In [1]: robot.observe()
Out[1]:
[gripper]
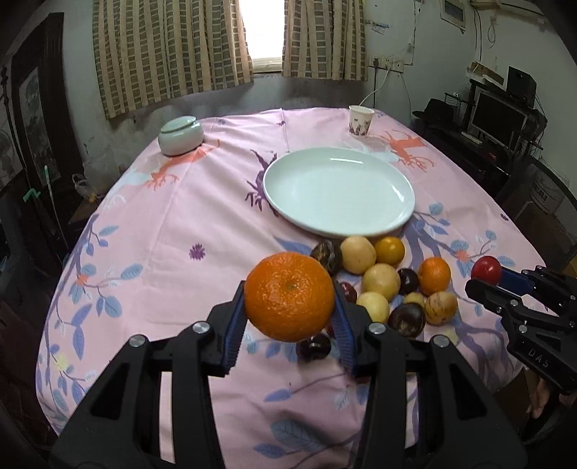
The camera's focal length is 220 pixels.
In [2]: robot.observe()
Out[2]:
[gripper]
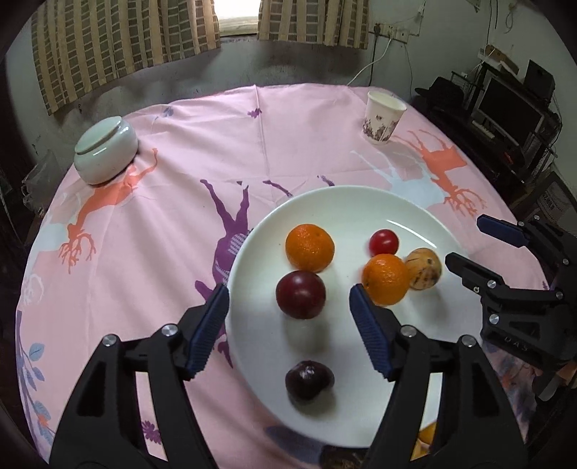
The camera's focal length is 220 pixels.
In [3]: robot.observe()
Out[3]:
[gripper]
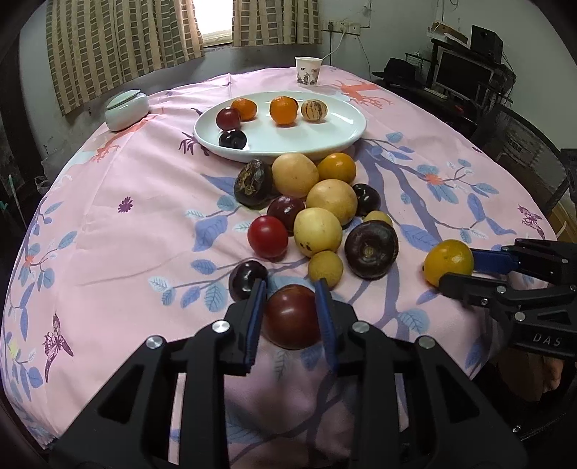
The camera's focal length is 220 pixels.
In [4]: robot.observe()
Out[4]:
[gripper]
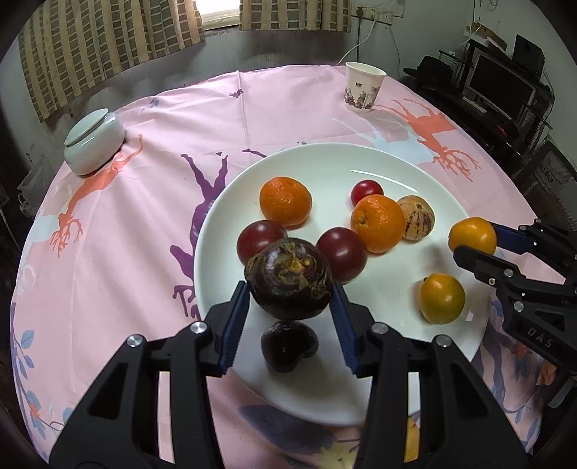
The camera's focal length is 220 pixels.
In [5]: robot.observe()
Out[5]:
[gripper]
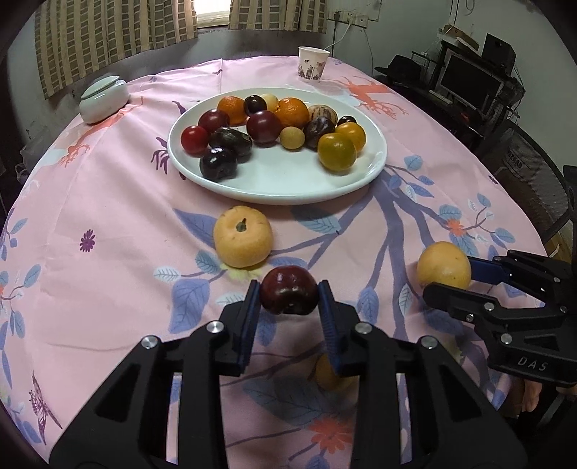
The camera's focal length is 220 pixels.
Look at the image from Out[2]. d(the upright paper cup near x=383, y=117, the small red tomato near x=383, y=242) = 23cm
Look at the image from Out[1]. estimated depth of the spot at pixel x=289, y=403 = 15cm
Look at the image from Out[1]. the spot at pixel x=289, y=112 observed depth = 70cm
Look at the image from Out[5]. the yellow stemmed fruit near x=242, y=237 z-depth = 15cm
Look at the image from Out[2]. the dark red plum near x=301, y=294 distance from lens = 16cm
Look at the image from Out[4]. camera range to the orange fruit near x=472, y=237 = 12cm
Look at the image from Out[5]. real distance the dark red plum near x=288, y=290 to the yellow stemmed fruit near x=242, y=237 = 6cm
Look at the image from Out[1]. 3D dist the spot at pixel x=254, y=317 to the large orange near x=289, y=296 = 2cm
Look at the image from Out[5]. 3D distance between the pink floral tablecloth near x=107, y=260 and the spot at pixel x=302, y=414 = 20cm
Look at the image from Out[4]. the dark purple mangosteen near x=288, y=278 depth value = 10cm
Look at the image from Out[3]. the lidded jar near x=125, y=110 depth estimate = 39cm
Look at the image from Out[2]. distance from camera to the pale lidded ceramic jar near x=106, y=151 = 25cm
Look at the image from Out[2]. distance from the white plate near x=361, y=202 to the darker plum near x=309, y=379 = 19cm
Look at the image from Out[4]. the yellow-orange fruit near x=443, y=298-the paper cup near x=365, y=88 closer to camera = the yellow-orange fruit
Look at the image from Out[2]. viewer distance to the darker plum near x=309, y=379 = 13cm
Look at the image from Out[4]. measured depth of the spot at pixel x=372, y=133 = 29cm
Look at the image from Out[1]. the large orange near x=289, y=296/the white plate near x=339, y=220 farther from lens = the white plate
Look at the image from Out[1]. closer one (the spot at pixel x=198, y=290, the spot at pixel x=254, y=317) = the spot at pixel x=254, y=317
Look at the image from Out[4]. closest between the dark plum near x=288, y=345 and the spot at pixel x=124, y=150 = the dark plum near x=288, y=345
